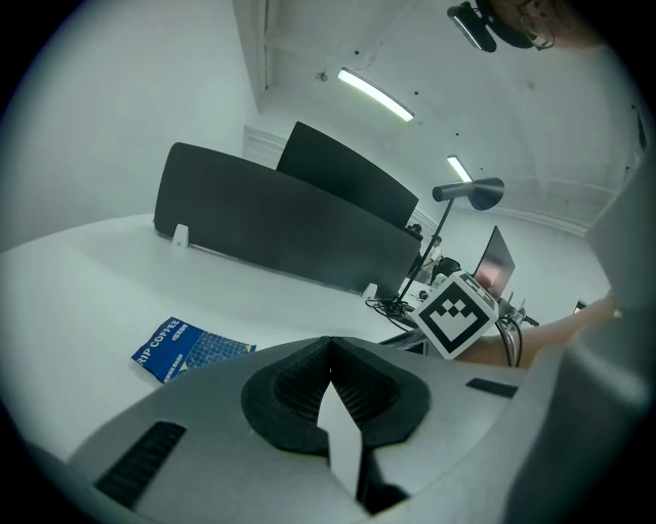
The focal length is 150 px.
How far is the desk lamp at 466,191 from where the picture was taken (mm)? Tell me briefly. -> From where the picture was taken, the desk lamp at 466,191 is about 370 millimeters away.
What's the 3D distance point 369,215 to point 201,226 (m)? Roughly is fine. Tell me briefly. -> Point 369,215 and point 201,226 are 0.45 meters apart.
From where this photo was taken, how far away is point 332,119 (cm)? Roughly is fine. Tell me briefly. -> The camera sees point 332,119 at a depth of 249 centimeters.
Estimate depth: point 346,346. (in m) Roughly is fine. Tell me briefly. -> The z-distance from the camera to point 346,346 is 0.09 meters.
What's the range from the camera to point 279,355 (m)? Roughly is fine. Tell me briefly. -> Point 279,355 appears at a camera distance of 0.08 meters.
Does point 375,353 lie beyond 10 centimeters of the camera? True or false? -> false
